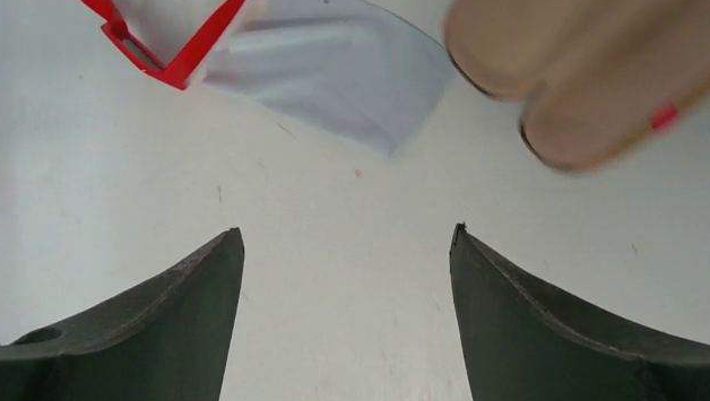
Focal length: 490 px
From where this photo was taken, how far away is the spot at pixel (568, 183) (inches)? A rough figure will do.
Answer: 9 inches.
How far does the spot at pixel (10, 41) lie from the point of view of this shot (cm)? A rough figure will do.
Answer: 43 centimetres.
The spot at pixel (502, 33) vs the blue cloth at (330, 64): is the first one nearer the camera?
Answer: Yes.
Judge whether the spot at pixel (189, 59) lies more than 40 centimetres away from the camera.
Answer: No.
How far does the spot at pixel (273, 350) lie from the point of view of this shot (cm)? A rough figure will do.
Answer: 31 centimetres.
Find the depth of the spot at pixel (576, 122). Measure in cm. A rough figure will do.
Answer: 21 centimetres.
